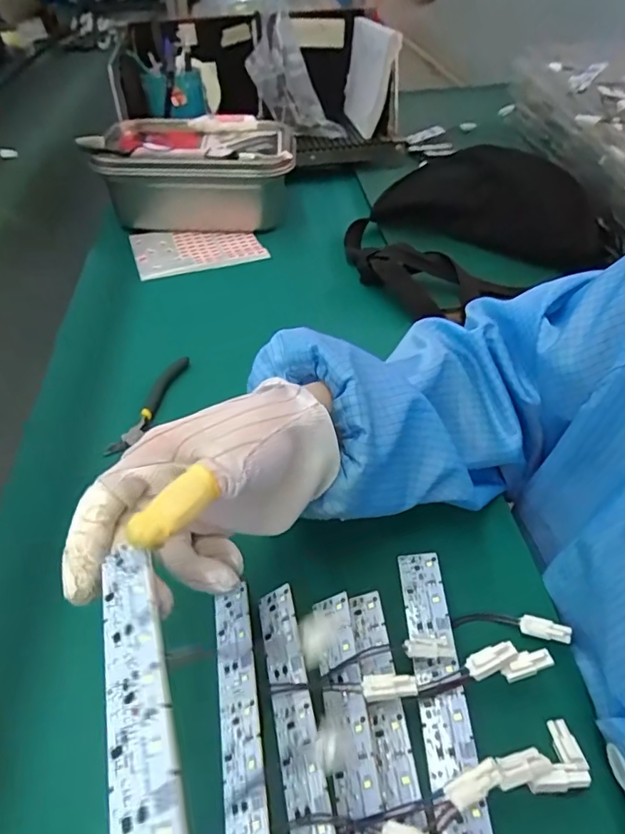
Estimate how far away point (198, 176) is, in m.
0.630
